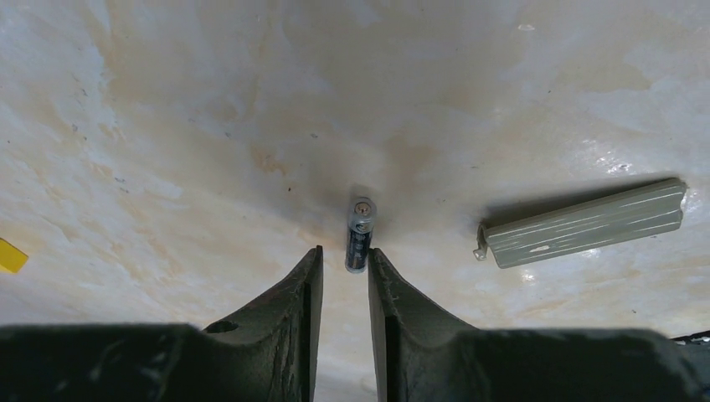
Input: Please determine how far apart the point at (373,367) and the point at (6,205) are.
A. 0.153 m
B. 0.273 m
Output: B. 0.273 m
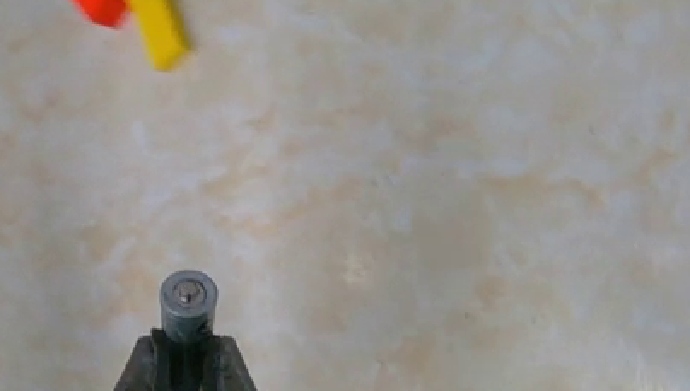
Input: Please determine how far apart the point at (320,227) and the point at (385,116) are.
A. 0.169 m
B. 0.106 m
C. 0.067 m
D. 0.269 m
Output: C. 0.067 m
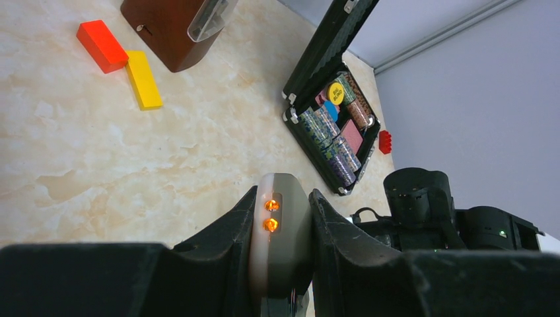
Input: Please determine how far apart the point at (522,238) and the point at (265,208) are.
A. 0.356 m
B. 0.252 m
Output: A. 0.356 m
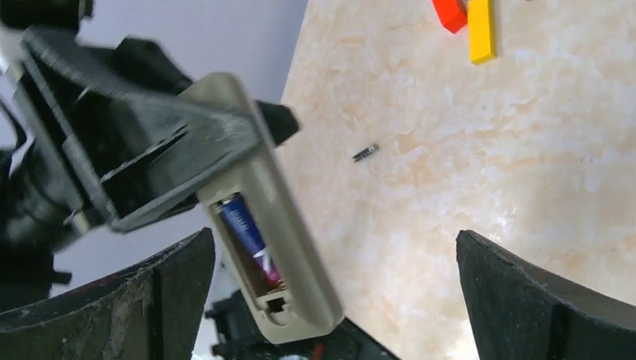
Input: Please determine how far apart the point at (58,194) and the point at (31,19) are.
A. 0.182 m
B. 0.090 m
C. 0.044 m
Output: B. 0.090 m
